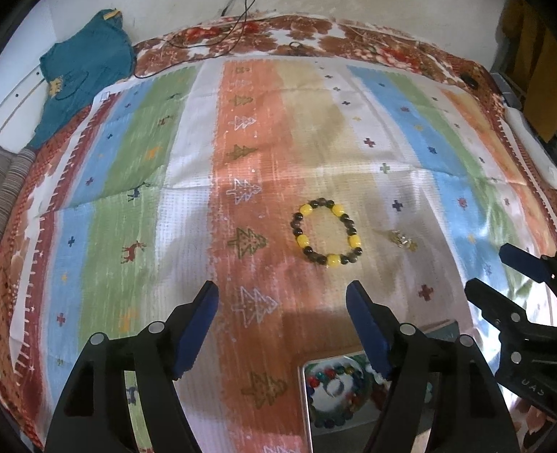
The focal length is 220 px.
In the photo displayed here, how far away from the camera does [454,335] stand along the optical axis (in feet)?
0.419

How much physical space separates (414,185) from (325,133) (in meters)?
0.150

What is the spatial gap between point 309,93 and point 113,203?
1.233ft

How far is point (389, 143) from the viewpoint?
0.998ft

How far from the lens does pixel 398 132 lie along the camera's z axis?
322 millimetres

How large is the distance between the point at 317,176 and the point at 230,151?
0.405 ft

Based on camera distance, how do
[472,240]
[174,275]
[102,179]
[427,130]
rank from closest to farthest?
1. [174,275]
2. [472,240]
3. [102,179]
4. [427,130]

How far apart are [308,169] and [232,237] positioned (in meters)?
0.127

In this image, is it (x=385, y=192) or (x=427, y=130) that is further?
(x=427, y=130)

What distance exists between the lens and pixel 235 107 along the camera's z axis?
334 millimetres

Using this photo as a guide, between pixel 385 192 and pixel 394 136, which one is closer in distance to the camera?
pixel 385 192

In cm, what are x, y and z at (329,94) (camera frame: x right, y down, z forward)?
(9.6, -25.4, 36.5)

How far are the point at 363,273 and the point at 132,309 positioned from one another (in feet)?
0.814

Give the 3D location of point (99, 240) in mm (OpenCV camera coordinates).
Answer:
(-232, 17, 219)

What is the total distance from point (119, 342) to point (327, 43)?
0.788 meters

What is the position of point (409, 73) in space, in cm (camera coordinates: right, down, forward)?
(41.2, -48.6, 48.8)

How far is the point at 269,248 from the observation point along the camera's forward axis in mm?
228

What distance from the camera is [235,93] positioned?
35.4 centimetres

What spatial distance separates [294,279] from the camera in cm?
21.4

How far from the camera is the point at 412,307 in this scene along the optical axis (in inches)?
7.81

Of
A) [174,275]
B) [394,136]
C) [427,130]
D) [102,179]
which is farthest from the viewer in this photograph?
[427,130]

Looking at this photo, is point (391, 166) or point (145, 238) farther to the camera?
point (391, 166)

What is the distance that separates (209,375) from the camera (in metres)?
0.160
